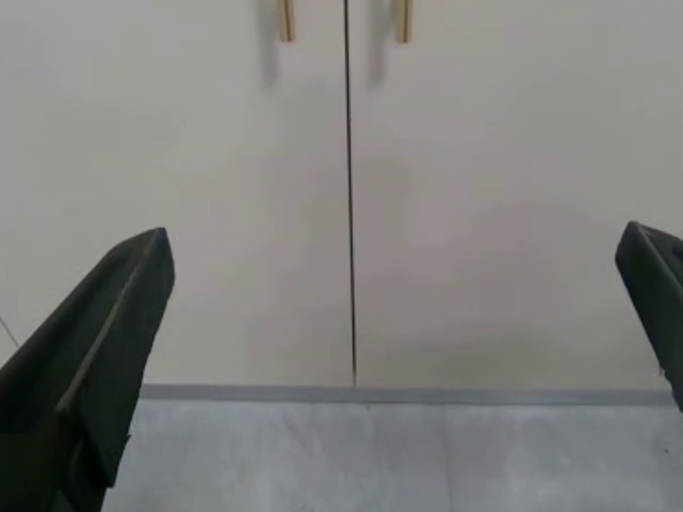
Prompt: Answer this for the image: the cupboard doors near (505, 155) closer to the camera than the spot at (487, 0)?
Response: no

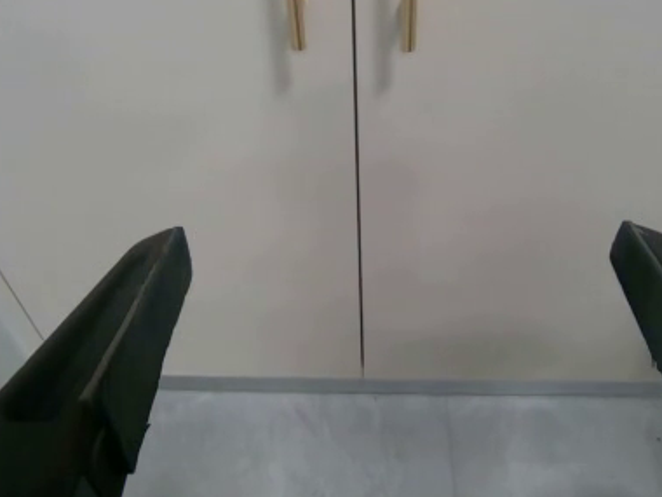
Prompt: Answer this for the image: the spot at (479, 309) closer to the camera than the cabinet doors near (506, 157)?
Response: no

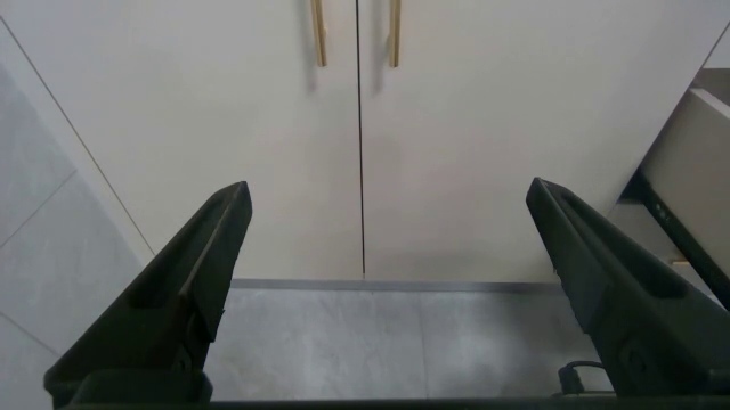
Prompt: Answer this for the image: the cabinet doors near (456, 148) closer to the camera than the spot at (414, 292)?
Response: yes

